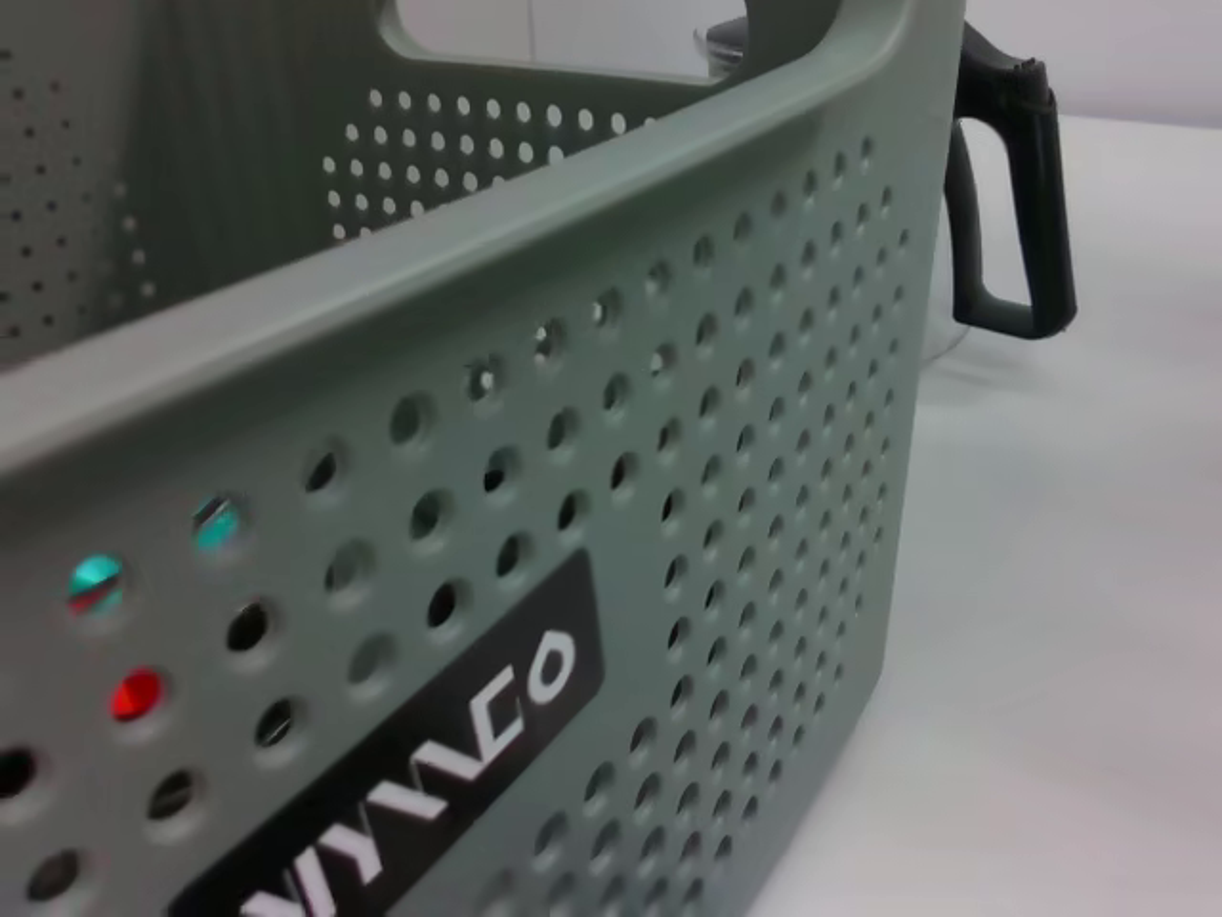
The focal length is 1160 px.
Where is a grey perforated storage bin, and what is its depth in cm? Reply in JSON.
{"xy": [447, 558], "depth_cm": 11.3}
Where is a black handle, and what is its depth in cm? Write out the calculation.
Location: (1003, 94)
Opposite edges: (997, 50), (1016, 334)
Apparent span = sqrt((1016 - 997)^2 + (334 - 50)^2) = 285 px
True span ≈ 9.5 cm
Distance = focal length * true span / apparent span = 1160 * 9.5 / 285 = 38.7 cm
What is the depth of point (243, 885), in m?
0.101
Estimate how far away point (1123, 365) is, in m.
0.427
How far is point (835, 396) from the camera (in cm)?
19.1
